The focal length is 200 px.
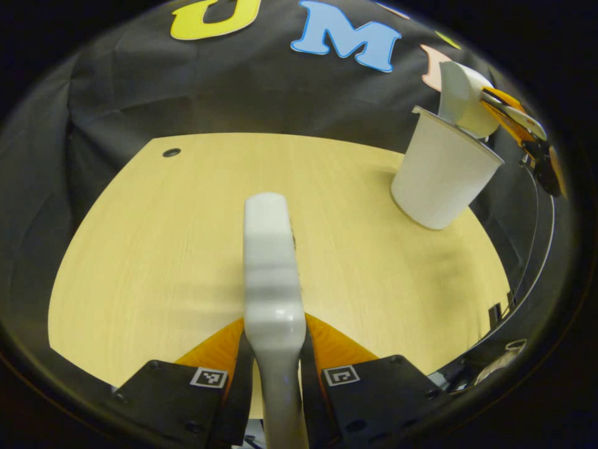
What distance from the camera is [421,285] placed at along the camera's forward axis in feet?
1.035

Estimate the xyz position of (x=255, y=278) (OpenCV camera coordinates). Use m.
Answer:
(-0.026, 0.038, 0.116)

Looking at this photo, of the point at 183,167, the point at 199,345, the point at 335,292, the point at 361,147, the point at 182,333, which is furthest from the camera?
the point at 361,147

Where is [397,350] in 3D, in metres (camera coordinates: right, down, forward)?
(0.164, 0.219, 0.225)

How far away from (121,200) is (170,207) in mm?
159

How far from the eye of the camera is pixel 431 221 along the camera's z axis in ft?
1.354

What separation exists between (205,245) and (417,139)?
501mm

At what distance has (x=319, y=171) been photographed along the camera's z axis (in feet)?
1.616

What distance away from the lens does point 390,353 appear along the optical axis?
0.222m

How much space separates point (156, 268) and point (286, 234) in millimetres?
254

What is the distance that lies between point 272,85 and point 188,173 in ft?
1.360

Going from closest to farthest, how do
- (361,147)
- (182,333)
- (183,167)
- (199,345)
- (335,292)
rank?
(199,345) → (182,333) → (335,292) → (183,167) → (361,147)

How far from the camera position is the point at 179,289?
9.36 inches

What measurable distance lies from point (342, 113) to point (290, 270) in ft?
2.299

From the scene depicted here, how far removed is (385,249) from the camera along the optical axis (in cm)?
36.3

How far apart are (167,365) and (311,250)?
0.288 m

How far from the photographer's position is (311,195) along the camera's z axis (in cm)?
42.3

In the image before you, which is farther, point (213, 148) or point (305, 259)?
point (213, 148)

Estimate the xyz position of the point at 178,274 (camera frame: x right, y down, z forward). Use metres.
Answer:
(-0.181, 0.086, 0.254)

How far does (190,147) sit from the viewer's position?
516mm

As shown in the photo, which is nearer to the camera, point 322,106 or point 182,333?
point 182,333

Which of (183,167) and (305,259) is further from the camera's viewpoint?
(183,167)

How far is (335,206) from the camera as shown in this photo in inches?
16.21
